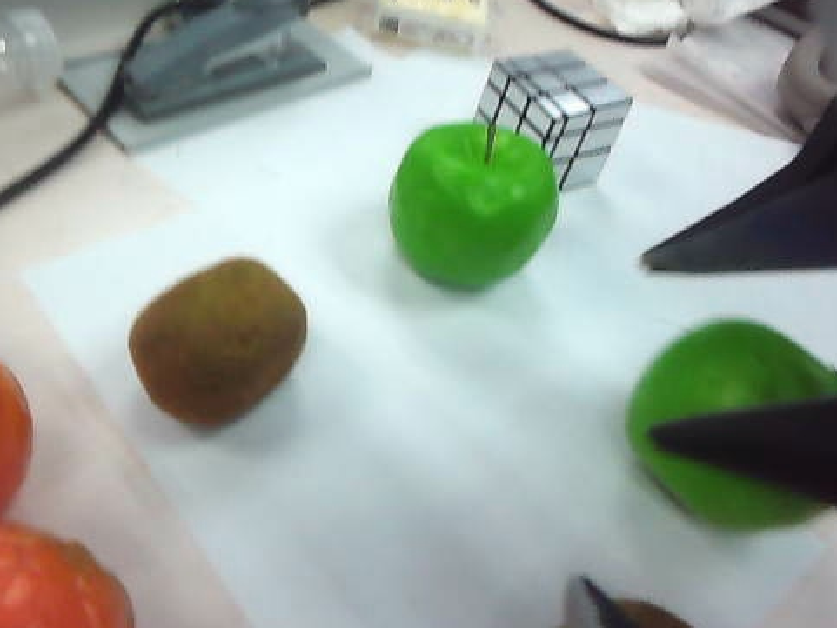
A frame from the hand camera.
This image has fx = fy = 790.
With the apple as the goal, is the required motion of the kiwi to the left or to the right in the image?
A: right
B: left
A
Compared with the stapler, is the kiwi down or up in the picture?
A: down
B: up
A
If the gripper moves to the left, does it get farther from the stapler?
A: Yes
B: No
B
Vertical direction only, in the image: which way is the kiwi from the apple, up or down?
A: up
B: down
B
